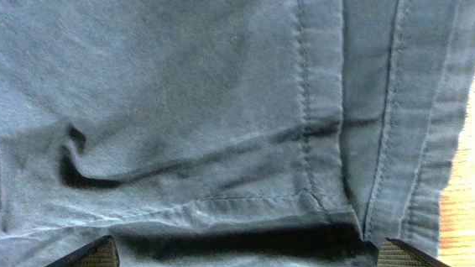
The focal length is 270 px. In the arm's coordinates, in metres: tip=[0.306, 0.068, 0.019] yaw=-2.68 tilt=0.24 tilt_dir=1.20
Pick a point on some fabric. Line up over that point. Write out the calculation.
Fabric: at (226, 131)
Where the gripper would land: (265, 199)
Error right in the picture: about -0.016 m
Error up in the picture: about 0.029 m
Picture right, in the arm's axes = (cos(yaw), sin(yaw)) = (cos(-2.68), sin(-2.68)) = (-0.895, -0.445)
Picture up, in the arm's axes = (-sin(yaw), cos(yaw)) = (0.445, -0.895)
Move = error right * picture right + error up * picture up = -0.016 * (-0.895, -0.445) + 0.029 * (0.445, -0.895) = (0.027, -0.019) m
Goal = tip + move = (0.306, 0.068) + (0.027, -0.019) = (0.333, 0.049) m
Length of the move = sqrt(0.027^2 + (-0.019)^2) = 0.033 m
Lined up already (within 0.02 m)? 0.033 >= 0.02, so no
